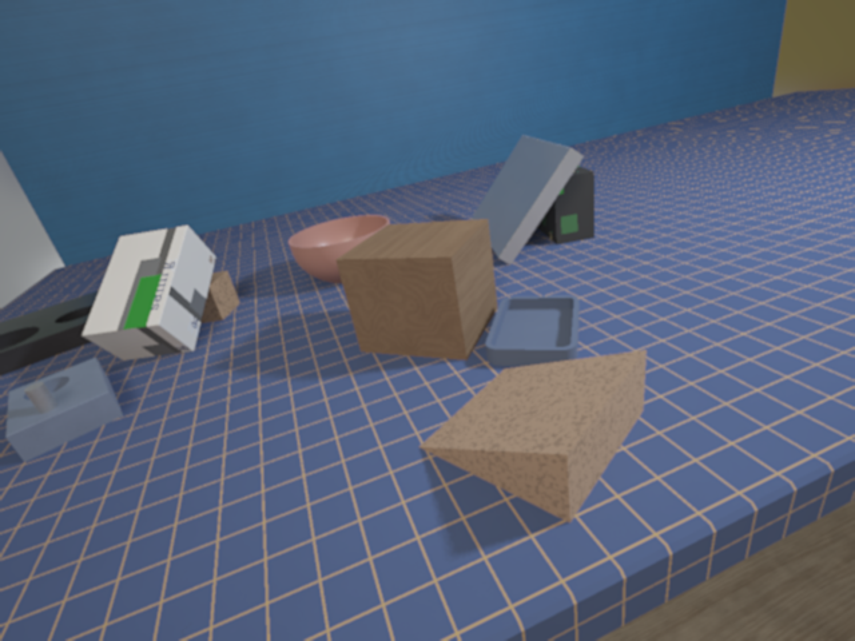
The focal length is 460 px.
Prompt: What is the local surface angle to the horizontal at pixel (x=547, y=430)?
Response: approximately 24°

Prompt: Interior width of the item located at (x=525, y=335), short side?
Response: approximately 5 cm

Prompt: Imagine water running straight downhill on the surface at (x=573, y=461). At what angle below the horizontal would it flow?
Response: approximately 90°

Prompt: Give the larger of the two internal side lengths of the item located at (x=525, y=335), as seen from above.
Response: approximately 6 cm

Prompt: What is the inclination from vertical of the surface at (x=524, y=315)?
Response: approximately 89°

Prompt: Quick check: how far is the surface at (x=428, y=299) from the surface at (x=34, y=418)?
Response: approximately 24 cm

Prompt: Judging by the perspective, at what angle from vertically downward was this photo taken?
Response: approximately 64°

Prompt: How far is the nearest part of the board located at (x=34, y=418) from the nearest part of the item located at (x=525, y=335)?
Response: approximately 23 cm

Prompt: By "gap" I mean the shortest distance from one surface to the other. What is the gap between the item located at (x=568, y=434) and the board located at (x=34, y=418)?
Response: approximately 20 cm

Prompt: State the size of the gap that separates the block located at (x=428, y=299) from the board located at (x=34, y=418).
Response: approximately 15 cm

